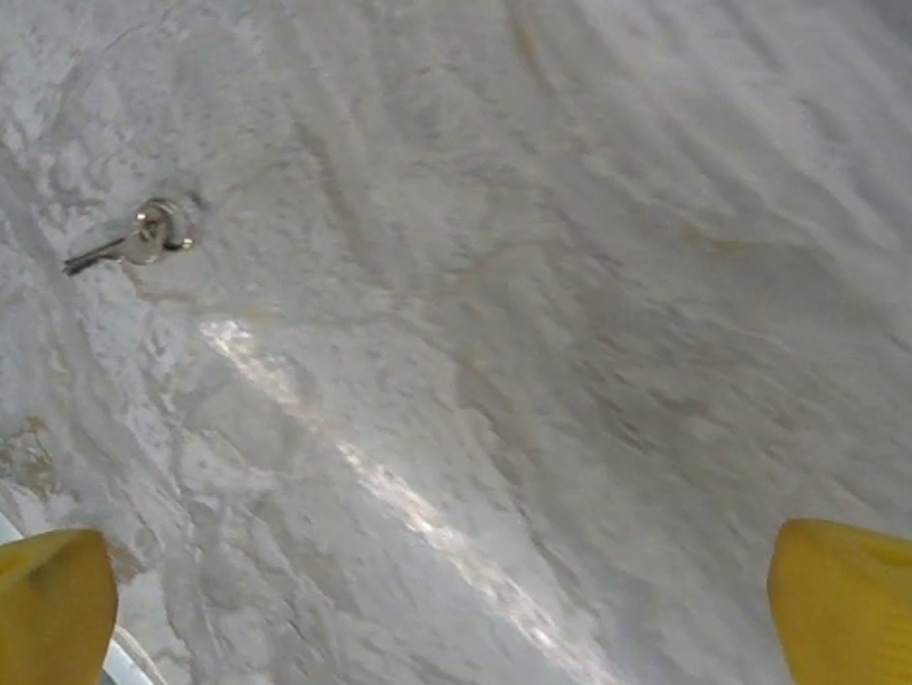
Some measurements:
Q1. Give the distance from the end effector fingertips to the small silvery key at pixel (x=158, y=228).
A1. 133 millimetres

